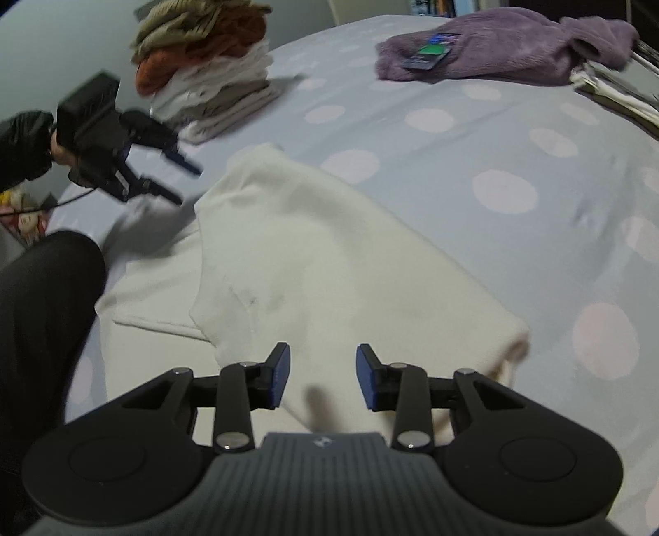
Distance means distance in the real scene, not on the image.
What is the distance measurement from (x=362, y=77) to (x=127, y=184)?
49.3cm

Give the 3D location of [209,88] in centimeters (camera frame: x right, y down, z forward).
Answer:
(-23.3, -36.7, 48.6)

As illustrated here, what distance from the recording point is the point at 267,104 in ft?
1.832

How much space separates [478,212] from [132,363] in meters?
0.362

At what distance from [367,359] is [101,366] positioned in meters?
0.331

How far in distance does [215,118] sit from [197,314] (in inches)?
17.27

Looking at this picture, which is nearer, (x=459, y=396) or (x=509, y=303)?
(x=459, y=396)

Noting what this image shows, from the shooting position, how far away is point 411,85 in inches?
17.84

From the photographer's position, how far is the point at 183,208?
1.302 feet

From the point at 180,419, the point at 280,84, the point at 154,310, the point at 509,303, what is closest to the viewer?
the point at 180,419

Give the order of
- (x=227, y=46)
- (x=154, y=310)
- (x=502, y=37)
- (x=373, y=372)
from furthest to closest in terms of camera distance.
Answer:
(x=227, y=46)
(x=502, y=37)
(x=154, y=310)
(x=373, y=372)

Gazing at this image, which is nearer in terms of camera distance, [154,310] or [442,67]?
[154,310]

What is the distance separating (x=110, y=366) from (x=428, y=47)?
2.374ft

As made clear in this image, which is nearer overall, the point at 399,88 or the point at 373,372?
the point at 373,372

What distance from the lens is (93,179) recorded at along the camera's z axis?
0.757 ft

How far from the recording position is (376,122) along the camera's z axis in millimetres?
392

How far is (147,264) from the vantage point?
34.3 centimetres

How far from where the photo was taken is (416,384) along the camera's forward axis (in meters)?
0.085

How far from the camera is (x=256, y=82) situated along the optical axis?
55.0 centimetres

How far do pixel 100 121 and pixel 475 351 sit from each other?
399 millimetres

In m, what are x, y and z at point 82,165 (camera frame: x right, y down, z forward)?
(-0.243, -0.111, 0.217)

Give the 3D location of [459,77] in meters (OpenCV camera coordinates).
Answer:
(0.235, -0.366, 0.443)

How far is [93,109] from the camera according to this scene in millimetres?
213
